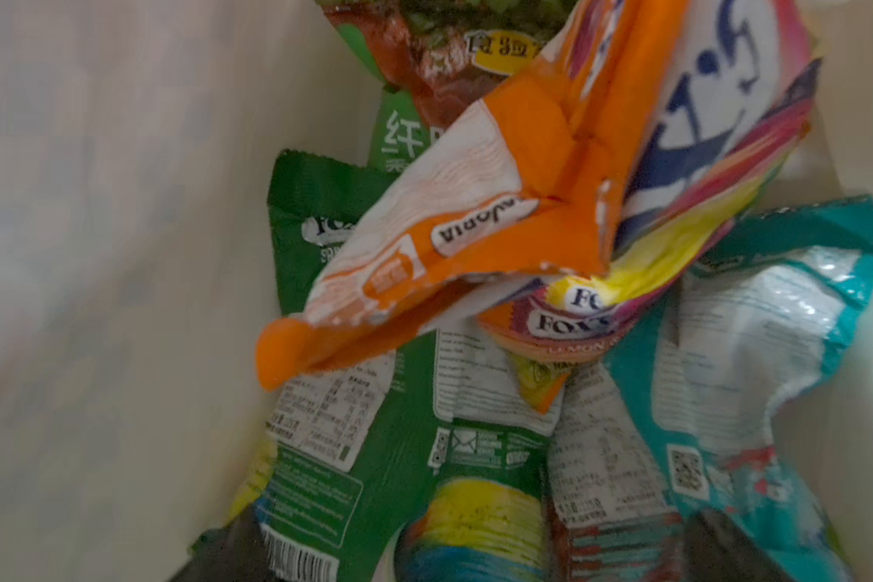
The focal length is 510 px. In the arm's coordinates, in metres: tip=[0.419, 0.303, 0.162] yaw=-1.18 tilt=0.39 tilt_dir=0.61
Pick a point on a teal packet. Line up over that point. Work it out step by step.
Teal packet: pixel (770, 350)
Going straight down, the gripper lands at: (501, 376)
Error right in the image ≈ 0.083 m
Error up in the image ≈ 0.017 m
Image right, in the arm's axes = (cos(yaw), sin(yaw)) = (cos(-1.18), sin(-1.18)) = (0.381, -0.925)
Image up, in the arm's axes = (-sin(yaw), cos(yaw)) = (0.925, 0.381)
Move = error right * image right + error up * image up = 0.083 * (0.381, -0.925) + 0.017 * (0.925, 0.381) = (0.047, -0.070) m
New position = tip + move = (0.419, 0.303) + (0.047, -0.070) = (0.466, 0.233) m
Distance to move = sqrt(0.047^2 + (-0.070)^2) = 0.084 m
Lined up before the move (within 0.02 m)? 0.084 >= 0.02, so no
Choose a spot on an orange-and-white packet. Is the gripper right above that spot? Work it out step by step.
Orange-and-white packet: pixel (539, 175)
Going straight down, the gripper lands at: (501, 376)
Error right in the image ≈ 0.011 m
Error up in the image ≈ 0.063 m
Image right, in the arm's axes = (cos(yaw), sin(yaw)) = (cos(-1.18), sin(-1.18)) = (0.381, -0.925)
Image up, in the arm's axes = (-sin(yaw), cos(yaw)) = (0.925, 0.381)
Move = error right * image right + error up * image up = 0.011 * (0.381, -0.925) + 0.063 * (0.925, 0.381) = (0.062, 0.014) m
New position = tip + move = (0.419, 0.303) + (0.062, 0.014) = (0.481, 0.317) m
Distance to move = sqrt(0.062^2 + 0.014^2) = 0.064 m
Lined up (within 0.02 m)? 0.064 >= 0.02, so no
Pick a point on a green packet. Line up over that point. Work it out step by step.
Green packet: pixel (380, 429)
Going straight down, the gripper lands at: (501, 376)
Error right in the image ≈ -0.043 m
Error up in the image ≈ -0.018 m
Image right, in the arm's axes = (cos(yaw), sin(yaw)) = (cos(-1.18), sin(-1.18)) = (0.381, -0.925)
Image up, in the arm's axes = (-sin(yaw), cos(yaw)) = (0.925, 0.381)
Move = error right * image right + error up * image up = -0.043 * (0.381, -0.925) + (-0.018) * (0.925, 0.381) = (-0.033, 0.033) m
New position = tip + move = (0.419, 0.303) + (-0.033, 0.033) = (0.386, 0.336) m
Distance to move = sqrt((-0.033)^2 + 0.033^2) = 0.047 m
Lined up before the move (within 0.02 m)? 0.047 >= 0.02, so no
